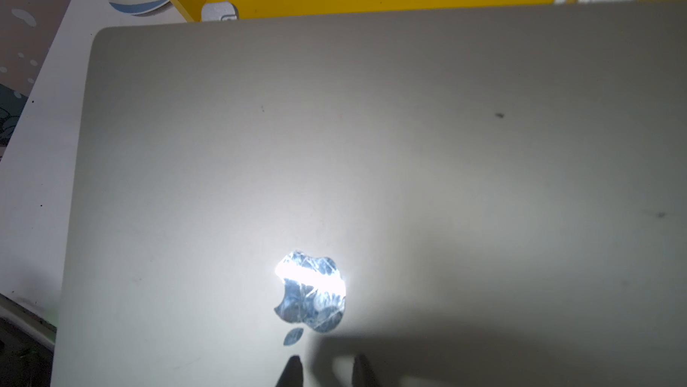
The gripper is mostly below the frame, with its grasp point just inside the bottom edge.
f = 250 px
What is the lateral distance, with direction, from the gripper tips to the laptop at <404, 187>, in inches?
1.1 in right
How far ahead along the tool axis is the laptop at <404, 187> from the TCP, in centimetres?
About 3.1 cm
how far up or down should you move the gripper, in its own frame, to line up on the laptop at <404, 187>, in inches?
2.2 in up
